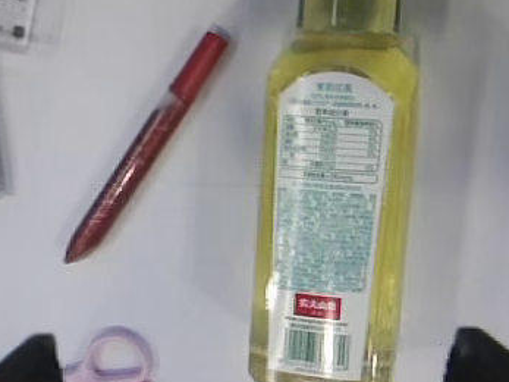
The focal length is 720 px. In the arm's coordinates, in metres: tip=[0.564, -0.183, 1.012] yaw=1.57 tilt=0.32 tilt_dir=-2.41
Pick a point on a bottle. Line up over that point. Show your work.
Bottle: pixel (339, 140)
Going straight down, the gripper lands at: (331, 192)
Gap right in the picture ≈ 0.002 m
Gap up in the picture ≈ 0.019 m
Picture right, in the arm's axes = (cos(yaw), sin(yaw)) = (cos(1.57), sin(1.57)) = (0.001, 1.000)
Picture up, in the arm's axes = (-sin(yaw), cos(yaw)) = (-1.000, 0.001)
Move = gap right × picture right + gap up × picture up = 0.002 × (0.001, 1.000) + 0.019 × (-1.000, 0.001) = (-0.019, 0.002) m
Goal = tip + move = (0.564, -0.183) + (-0.019, 0.002) = (0.545, -0.181) m
Length of the move = √((-0.019)² + 0.002²) = 0.019 m
Lined up before the move (within 0.02 m)? 0.019 < 0.02, so yes
